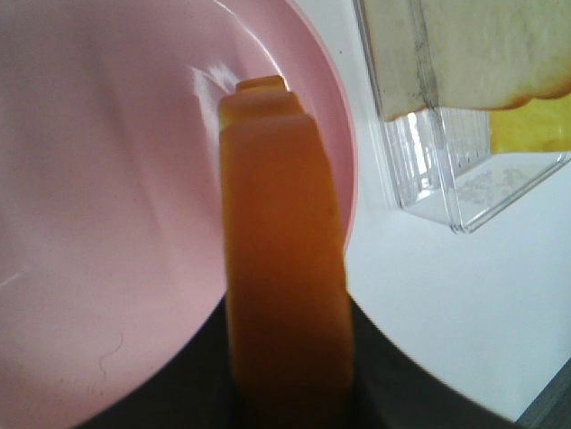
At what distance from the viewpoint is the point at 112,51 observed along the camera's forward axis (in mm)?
188

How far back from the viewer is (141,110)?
197 millimetres

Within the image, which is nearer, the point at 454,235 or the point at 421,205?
the point at 421,205

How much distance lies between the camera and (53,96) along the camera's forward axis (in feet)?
0.586

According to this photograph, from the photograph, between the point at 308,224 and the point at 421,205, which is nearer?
the point at 308,224

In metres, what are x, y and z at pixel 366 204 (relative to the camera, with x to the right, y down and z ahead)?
(0.053, -0.007, 0.290)

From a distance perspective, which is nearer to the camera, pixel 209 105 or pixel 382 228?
pixel 209 105

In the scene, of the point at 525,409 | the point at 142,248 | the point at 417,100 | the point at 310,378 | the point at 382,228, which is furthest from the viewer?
the point at 525,409

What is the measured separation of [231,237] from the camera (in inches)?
2.82

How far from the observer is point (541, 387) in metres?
0.448

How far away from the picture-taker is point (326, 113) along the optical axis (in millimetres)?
233

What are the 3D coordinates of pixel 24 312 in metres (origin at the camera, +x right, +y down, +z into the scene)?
(-0.105, 0.039, 0.183)

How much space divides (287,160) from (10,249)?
153mm

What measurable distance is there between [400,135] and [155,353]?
0.639ft

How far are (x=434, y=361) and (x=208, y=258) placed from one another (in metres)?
0.217

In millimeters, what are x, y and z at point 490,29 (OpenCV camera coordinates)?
(94, -85, 202)

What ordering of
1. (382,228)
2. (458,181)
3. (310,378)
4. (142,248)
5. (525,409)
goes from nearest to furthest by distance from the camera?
1. (310,378)
2. (142,248)
3. (382,228)
4. (458,181)
5. (525,409)

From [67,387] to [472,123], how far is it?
30.4cm

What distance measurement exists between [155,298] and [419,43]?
0.616 ft

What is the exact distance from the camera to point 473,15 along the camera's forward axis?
0.206 metres

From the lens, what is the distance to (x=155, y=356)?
0.706ft

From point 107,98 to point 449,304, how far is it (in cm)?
28.5

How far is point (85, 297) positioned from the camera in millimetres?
196
